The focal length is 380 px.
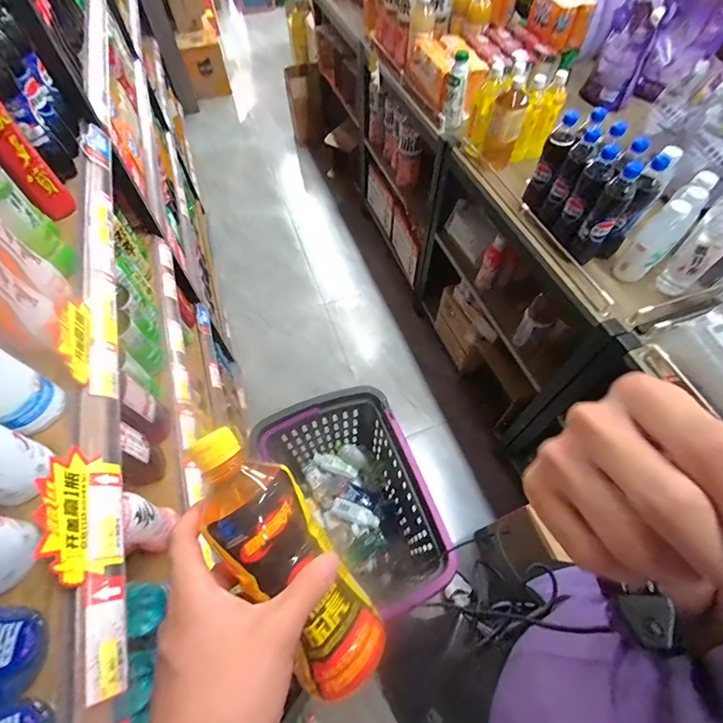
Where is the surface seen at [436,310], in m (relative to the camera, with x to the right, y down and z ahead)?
(0.335, -0.227, 1.711)

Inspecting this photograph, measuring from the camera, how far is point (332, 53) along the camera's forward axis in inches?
76.61

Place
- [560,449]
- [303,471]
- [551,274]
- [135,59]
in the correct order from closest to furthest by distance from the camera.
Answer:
1. [560,449]
2. [551,274]
3. [303,471]
4. [135,59]

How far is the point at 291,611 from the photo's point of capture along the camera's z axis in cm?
22.1

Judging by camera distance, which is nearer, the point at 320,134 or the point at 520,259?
the point at 520,259

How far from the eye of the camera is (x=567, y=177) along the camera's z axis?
877 millimetres

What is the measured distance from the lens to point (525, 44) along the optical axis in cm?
130.6

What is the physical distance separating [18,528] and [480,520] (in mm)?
1478

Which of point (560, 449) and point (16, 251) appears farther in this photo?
point (16, 251)

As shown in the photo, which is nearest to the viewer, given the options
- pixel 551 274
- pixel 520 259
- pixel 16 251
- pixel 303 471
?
pixel 16 251

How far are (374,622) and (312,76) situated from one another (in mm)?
2739

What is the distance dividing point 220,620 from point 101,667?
25.5 cm

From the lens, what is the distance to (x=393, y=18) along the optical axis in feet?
4.44

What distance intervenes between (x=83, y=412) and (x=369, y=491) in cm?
101.8

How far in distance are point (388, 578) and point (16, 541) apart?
1.10 meters

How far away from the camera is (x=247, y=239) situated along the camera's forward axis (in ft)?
7.23

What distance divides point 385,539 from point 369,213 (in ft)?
5.68

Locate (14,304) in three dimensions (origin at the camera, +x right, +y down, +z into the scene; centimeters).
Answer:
(-39.6, -6.5, 43.4)

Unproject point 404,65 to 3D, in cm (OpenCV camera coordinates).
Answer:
(15.5, -106.4, 136.9)

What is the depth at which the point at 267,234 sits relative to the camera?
2238mm

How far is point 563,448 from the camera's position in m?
0.18

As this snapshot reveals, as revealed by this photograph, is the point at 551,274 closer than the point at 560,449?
No

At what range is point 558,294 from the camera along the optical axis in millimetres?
933
